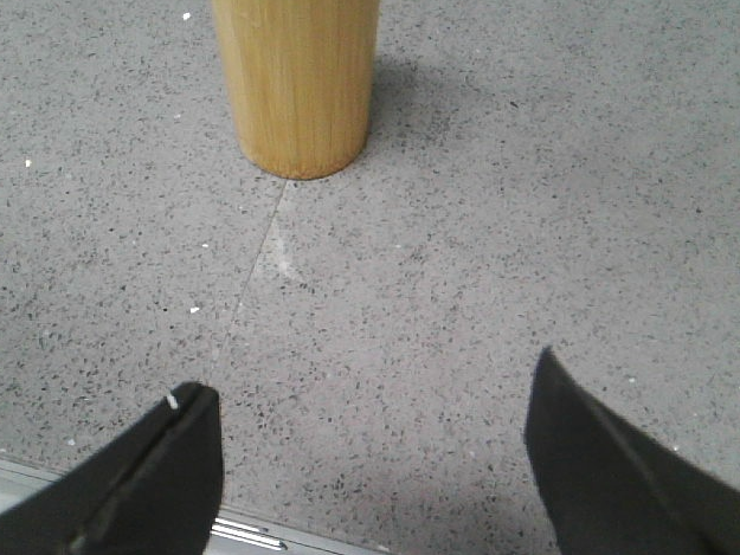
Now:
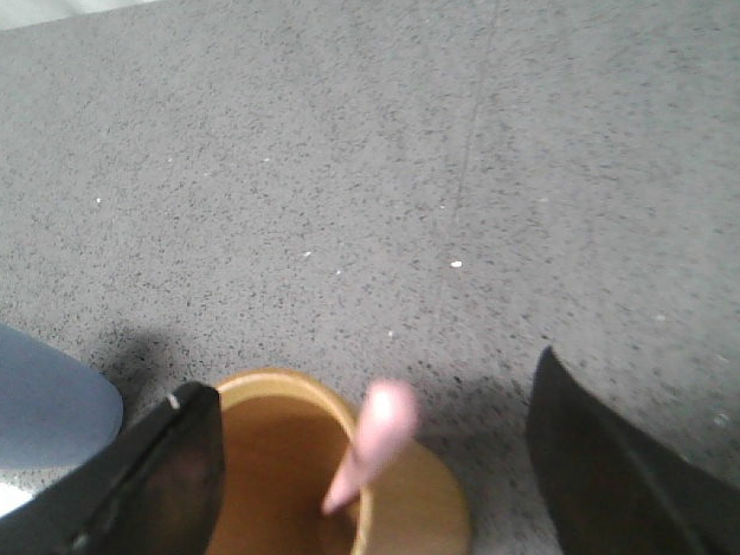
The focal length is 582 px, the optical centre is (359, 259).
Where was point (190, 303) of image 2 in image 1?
out of view
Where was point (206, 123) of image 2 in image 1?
out of view
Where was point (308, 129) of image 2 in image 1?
out of view
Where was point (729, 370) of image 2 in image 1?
[545, 66]
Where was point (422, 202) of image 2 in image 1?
out of view
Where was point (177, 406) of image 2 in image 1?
on the gripper
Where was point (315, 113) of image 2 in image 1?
out of view
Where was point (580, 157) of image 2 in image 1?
out of view
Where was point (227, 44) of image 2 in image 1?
out of view
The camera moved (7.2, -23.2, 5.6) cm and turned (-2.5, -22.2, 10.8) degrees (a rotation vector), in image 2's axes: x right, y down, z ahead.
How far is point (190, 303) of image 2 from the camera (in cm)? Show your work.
Same point in image 1: out of view, so can't triangulate
Depth ≈ 40.5 cm
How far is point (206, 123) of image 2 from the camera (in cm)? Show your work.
Same point in image 1: out of view, so can't triangulate
Depth ≈ 48.5 cm
